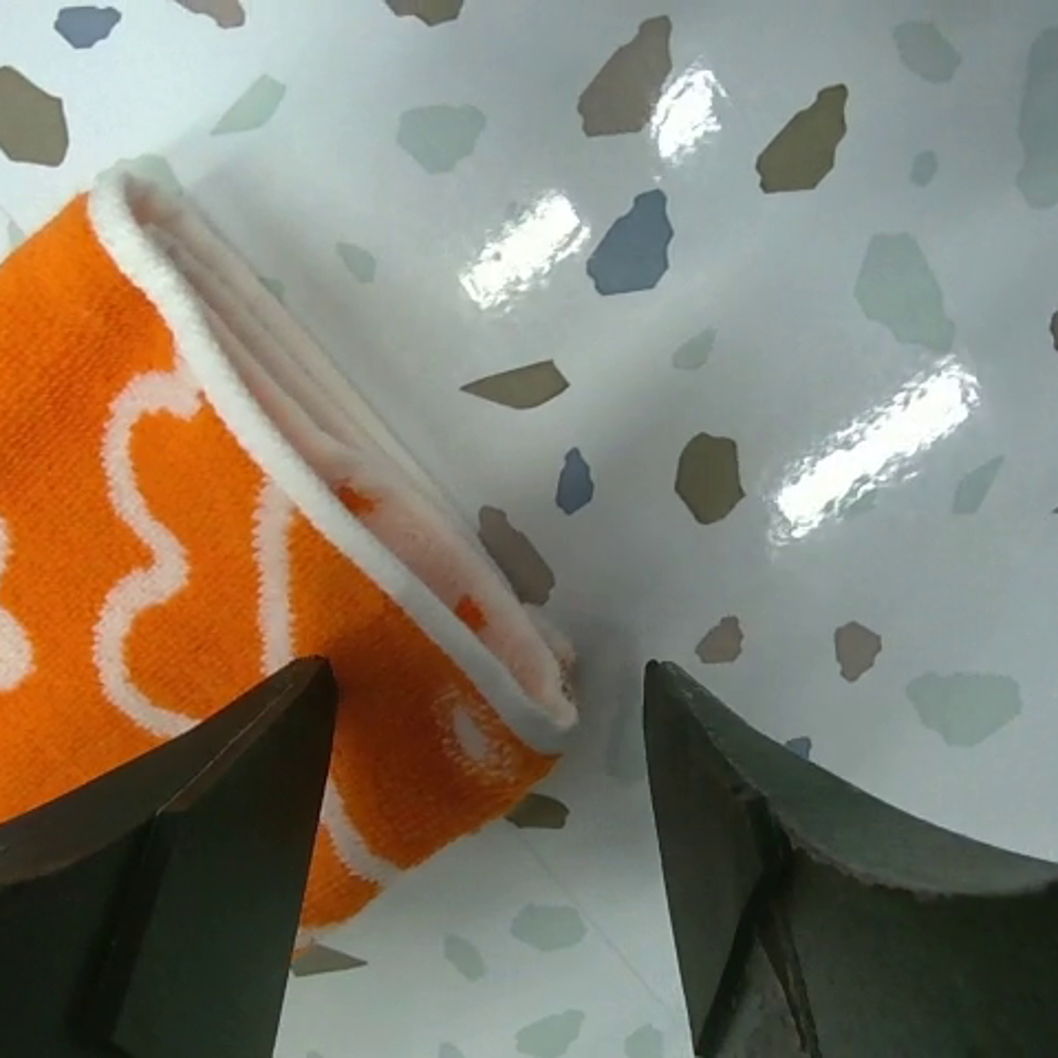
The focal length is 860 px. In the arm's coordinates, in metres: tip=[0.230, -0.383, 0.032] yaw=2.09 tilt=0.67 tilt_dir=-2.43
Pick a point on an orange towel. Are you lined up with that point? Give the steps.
Orange towel: pixel (128, 501)
Spot straight below the gripper: (484, 677)
Offset right in the image ≈ -0.063 m
Offset up in the image ≈ 0.028 m
Image right, in the arm's axes = (cos(yaw), sin(yaw)) = (cos(2.09), sin(2.09)) = (-0.496, 0.868)
Image up, in the arm's axes = (-sin(yaw), cos(yaw)) = (-0.868, -0.496)
Move = offset right × image right + offset up × image up = -0.063 × (-0.496, 0.868) + 0.028 × (-0.868, -0.496) = (0.007, -0.069) m
Goal = tip + move = (0.230, -0.383) + (0.007, -0.069) = (0.237, -0.452) m
Length of the move = √(0.007² + (-0.069)²) = 0.069 m
Lined up (within 0.02 m)? 0.069 ≥ 0.02, so no
